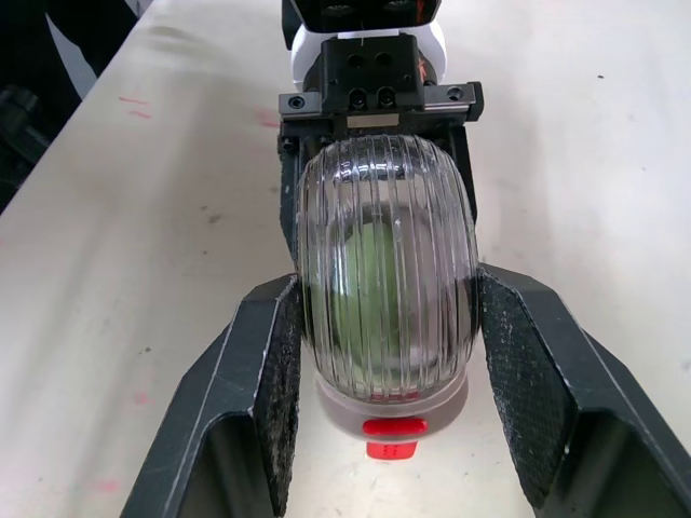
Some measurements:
The estimated depth of the red catch near (388, 426) from the camera is 9 centimetres.
For the spot at (162, 56) versus the spot at (452, 297), the deeper object is the spot at (162, 56).
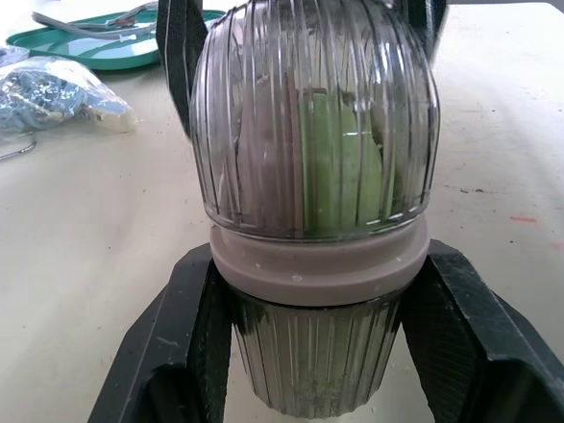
The estimated depth of the ribbed wall near (255, 123) from the camera is 6 centimetres.
For the spot at (406, 262) versus the spot at (18, 116), the deeper object is the spot at (18, 116).
